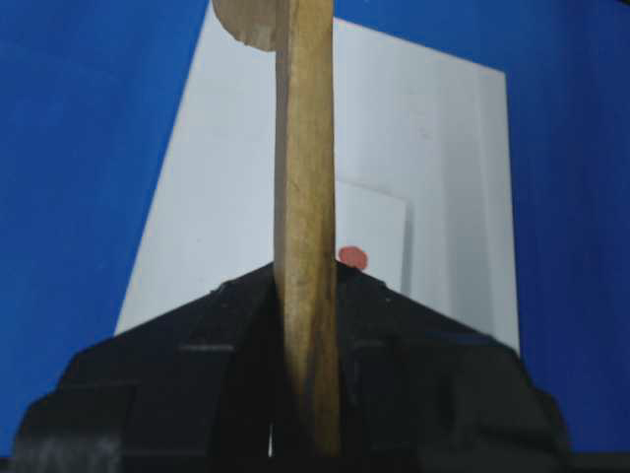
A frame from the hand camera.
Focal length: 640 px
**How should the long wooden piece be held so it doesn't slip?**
Grip it firmly around its shaft.

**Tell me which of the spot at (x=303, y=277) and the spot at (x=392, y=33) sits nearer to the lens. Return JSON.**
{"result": "spot at (x=303, y=277)"}

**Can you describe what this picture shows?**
A long wooden object is held upright in front of a dark gripper, with white flat shapes, a red dot and a blue surface behind it.

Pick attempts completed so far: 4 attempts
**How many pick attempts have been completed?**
4 attempts have been completed so far.

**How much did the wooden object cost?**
Can't tell from the photo.

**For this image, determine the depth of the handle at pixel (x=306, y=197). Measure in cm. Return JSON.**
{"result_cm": 12.6}

